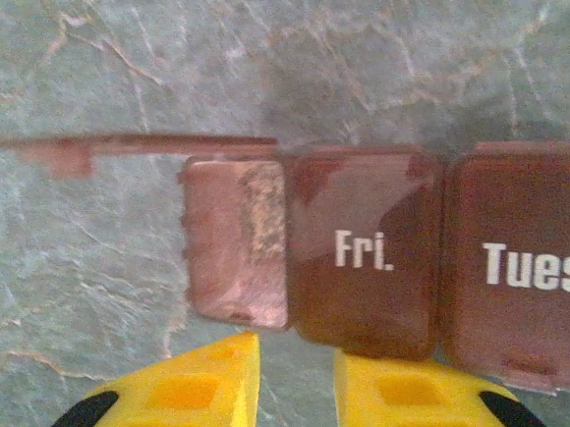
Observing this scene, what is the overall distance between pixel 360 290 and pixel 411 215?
0.059 ft

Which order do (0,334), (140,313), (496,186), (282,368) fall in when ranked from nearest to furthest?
(496,186) < (282,368) < (140,313) < (0,334)

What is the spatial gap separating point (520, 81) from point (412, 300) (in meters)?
0.049

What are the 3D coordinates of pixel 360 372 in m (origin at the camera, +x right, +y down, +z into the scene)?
(0.014, 0.030, 0.071)

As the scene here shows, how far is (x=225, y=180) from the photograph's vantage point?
86 mm

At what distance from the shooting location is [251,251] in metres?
0.086

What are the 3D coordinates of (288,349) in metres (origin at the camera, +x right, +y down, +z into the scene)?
(0.001, 0.039, 0.109)

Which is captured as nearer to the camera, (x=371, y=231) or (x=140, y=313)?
(x=371, y=231)

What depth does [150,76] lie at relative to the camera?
114mm

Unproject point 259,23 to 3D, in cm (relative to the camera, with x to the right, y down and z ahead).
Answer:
(-0.6, -4.8, 9.6)

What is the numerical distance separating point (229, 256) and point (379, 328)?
3.6cm

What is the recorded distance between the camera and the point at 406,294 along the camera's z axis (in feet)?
0.234

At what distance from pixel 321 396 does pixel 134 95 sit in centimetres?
10.4

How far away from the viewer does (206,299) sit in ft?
0.315

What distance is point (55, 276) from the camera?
14.9 cm

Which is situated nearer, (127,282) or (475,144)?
(475,144)

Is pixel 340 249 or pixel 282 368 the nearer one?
pixel 340 249

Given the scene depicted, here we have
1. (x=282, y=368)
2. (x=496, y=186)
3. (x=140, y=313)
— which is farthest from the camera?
(x=140, y=313)

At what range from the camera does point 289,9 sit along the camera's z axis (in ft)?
0.303

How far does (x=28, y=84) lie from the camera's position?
138 millimetres

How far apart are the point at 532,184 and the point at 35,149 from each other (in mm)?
156

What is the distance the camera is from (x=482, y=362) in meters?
0.069

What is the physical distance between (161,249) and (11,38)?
9.5cm
